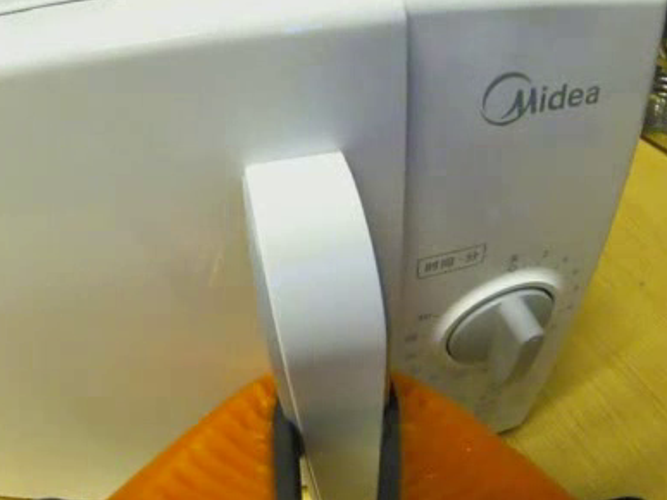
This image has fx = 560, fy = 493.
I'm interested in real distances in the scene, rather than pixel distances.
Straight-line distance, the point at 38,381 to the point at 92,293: 5.0 cm.
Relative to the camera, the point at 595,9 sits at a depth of 9.7 cm.
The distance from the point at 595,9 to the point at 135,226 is 11.2 cm.
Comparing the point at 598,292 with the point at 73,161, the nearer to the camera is the point at 73,161.
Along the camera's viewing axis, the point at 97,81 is 8.7 cm out.
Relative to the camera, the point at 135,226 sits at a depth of 11.1 cm.
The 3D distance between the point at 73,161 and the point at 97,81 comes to 2.0 cm.
